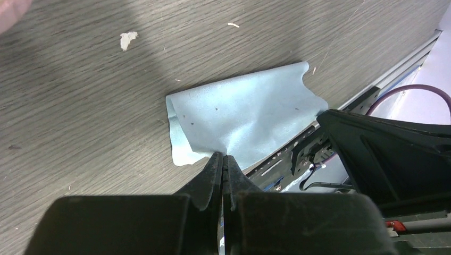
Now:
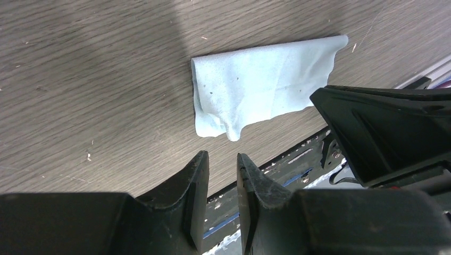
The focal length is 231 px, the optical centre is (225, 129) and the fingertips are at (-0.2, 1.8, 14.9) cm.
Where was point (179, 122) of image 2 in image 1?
[157, 156]
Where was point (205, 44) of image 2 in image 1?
[178, 86]
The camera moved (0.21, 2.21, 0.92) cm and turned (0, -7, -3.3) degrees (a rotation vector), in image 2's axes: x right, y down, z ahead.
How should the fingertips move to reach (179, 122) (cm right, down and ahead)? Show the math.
Match in image 1: (157, 156)
Lens distortion: small
Without the rotation = (157, 156) rotated by (0, 7, 3.3) degrees = (185, 152)
Shift in y = 152 - 122 = 30 px
Pixels from centre = 152 - 129 = 23 px
Depth = (focal length × move down - pixels from centre × move ahead) / shift = (231 × 2.21 - 23 × 0.92) / 30 = (510.51 - 21.16) / 30 = 489.35 / 30 = 16.3 cm
Right of the camera = (x - centre x) × depth / focal length = (179 - 225) × 16.3 / 231 = -3.2 cm
Down from the camera = (y - centre y) × depth / focal length = (122 - 129) × 16.3 / 231 = -0.5 cm
From the fingertips = (right, down, depth) - fingertips = (-3.2, -0.5, 16.3) - (-0.2, 1.8, 14.9) = (-3.0, -2.3, 1.4) cm
Would closing now pinch that exact spot? no
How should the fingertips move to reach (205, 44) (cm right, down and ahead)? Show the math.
Match in image 1: (178, 86)
Lens distortion: small
Without the rotation = (178, 86) rotated by (0, 7, 3.3) degrees = (209, 85)
Shift in y = 85 - 44 = 41 px
Pixels from centre = 85 - 129 = -44 px
Depth = (focal length × move down - pixels from centre × move ahead) / shift = (231 × 2.21 - (-44) × 0.92) / 41 = (510.51 - (-40.48)) / 41 = 550.99 / 41 = 13.4 cm
Right of the camera = (x - centre x) × depth / focal length = (205 - 225) × 13.4 / 231 = -1.2 cm
Down from the camera = (y - centre y) × depth / focal length = (44 - 129) × 13.4 / 231 = -4.9 cm
From the fingertips = (right, down, depth) - fingertips = (-1.2, -4.9, 13.4) - (-0.2, 1.8, 14.9) = (-1.0, -6.7, -1.5) cm
Would closing now pinch that exact spot? no
